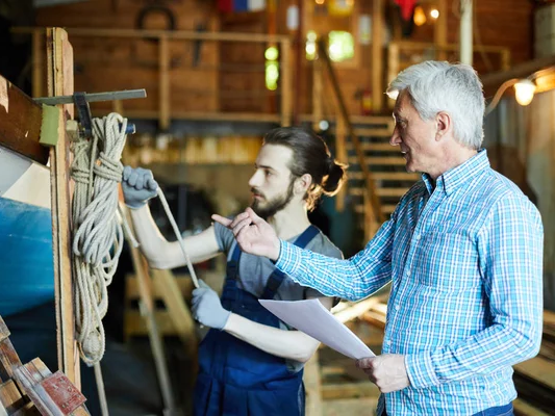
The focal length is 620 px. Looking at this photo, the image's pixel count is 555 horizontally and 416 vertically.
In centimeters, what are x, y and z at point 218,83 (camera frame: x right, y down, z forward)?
(-84, -177, 884)

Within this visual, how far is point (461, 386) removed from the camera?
1.35m

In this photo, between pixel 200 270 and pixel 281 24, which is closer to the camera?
pixel 200 270

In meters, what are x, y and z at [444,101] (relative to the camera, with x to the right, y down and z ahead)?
(0.37, -0.24, 1.37)

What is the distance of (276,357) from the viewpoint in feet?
6.44

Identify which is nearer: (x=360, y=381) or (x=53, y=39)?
(x=53, y=39)

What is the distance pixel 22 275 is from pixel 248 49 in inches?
281

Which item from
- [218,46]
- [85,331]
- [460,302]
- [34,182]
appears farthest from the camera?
[218,46]

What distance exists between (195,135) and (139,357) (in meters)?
3.31

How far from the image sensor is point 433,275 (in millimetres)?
1377

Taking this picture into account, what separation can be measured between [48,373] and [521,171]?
4.45 meters

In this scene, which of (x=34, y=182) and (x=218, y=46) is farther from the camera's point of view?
(x=218, y=46)

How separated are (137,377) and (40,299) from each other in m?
2.04

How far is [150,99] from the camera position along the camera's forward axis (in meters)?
8.05

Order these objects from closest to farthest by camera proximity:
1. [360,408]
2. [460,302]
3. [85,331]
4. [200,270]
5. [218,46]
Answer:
[460,302]
[85,331]
[360,408]
[200,270]
[218,46]

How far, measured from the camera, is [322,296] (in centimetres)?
190

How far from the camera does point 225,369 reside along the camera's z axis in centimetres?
196

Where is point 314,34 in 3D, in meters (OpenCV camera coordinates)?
(0.55, -2.54, 9.11)

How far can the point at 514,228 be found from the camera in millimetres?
1268

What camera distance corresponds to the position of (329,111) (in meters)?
8.41

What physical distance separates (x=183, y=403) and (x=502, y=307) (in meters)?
3.67

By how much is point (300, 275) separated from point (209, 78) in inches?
281

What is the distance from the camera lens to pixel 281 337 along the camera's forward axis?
73.9 inches
